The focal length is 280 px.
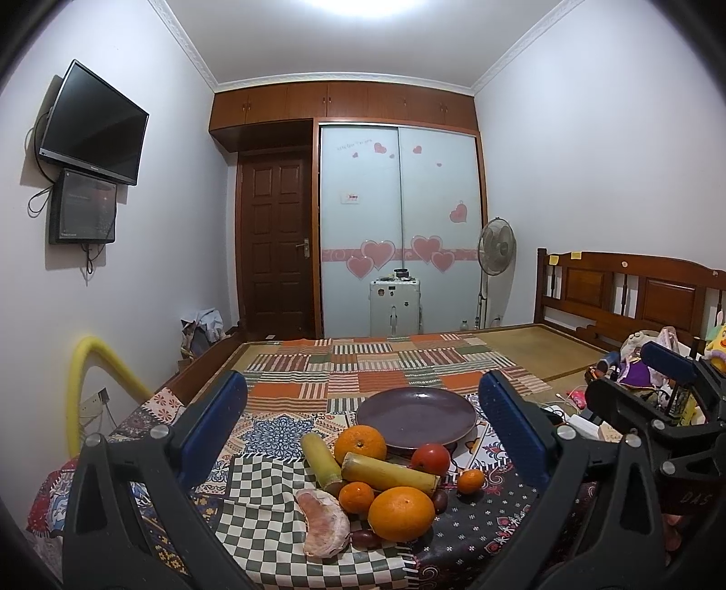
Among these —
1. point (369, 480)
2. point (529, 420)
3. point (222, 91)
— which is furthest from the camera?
point (222, 91)

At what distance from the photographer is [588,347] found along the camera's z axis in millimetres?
1122

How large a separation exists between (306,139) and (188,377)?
254.5 cm

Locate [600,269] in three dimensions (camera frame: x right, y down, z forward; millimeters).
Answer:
(1262, -126, 1083)

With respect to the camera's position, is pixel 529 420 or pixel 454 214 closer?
pixel 529 420

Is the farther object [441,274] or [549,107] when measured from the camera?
[441,274]

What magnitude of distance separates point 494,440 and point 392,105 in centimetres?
264.1

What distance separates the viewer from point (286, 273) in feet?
9.376

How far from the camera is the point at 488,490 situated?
0.808 feet

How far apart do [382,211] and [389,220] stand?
0.097m

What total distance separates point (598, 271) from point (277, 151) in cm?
307.2

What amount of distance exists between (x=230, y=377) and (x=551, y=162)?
203.6 centimetres

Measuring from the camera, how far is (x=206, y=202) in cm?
216.0

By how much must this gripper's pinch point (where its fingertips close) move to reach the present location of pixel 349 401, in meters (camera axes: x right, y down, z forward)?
(-0.048, 0.316, 0.727)

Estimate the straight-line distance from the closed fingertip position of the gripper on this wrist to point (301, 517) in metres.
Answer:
0.236

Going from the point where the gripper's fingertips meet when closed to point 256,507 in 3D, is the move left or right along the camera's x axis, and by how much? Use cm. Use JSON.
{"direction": "left", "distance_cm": 12.2}

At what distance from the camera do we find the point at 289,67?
183.1cm

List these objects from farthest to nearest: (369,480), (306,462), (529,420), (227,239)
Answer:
(227,239)
(306,462)
(369,480)
(529,420)

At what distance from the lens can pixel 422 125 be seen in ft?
7.192

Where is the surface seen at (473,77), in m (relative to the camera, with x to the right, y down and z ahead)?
(1.050, -2.066, 1.929)

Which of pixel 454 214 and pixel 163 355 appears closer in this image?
pixel 163 355

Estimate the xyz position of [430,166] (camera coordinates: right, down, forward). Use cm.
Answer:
(59.7, -113.3, 226.8)

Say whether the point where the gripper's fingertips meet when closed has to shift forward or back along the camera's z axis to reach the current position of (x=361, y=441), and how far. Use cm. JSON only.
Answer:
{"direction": "forward", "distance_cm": 17.8}

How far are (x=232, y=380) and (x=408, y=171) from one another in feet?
8.089

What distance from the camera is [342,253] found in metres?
2.310

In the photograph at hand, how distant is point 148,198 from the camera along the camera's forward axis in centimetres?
126.0

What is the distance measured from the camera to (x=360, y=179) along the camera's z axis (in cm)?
224.3
